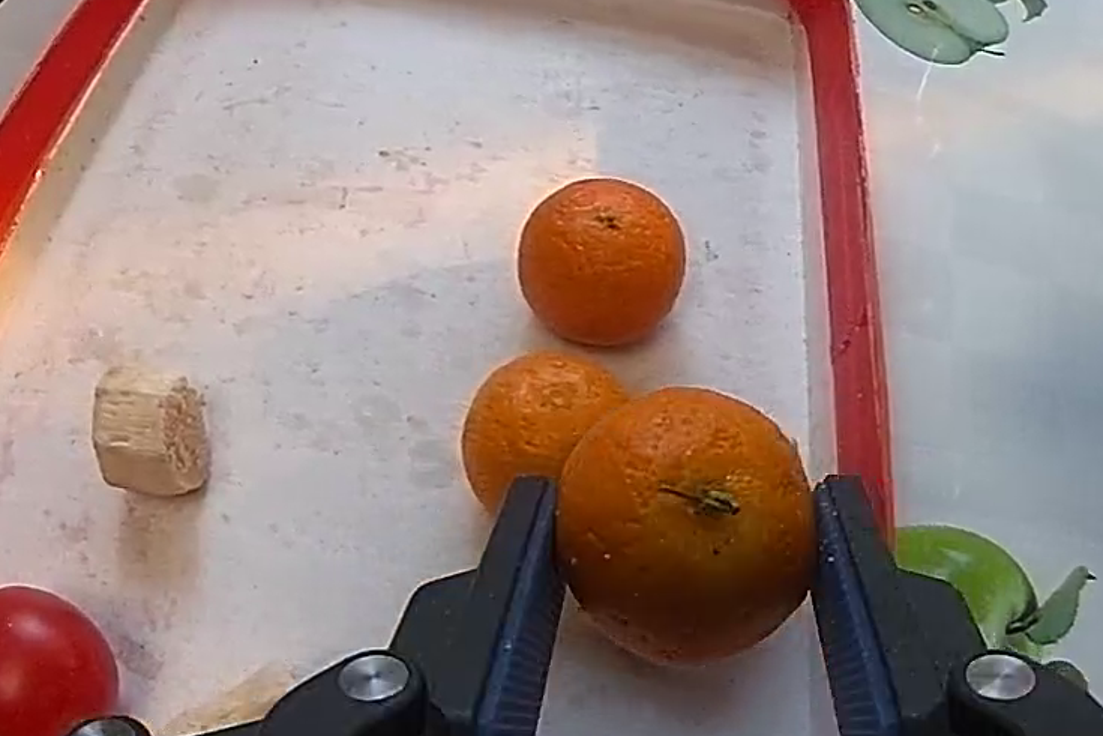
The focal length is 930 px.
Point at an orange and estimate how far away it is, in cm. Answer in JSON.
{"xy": [683, 514], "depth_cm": 10.5}
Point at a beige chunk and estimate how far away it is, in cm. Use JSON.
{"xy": [149, 419], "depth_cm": 15.1}
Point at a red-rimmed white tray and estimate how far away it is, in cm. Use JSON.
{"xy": [266, 168], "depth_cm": 21.7}
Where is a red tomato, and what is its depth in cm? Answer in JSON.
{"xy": [33, 664], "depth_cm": 11.6}
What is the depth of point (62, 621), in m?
0.12
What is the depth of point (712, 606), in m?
0.10
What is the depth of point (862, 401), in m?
0.19
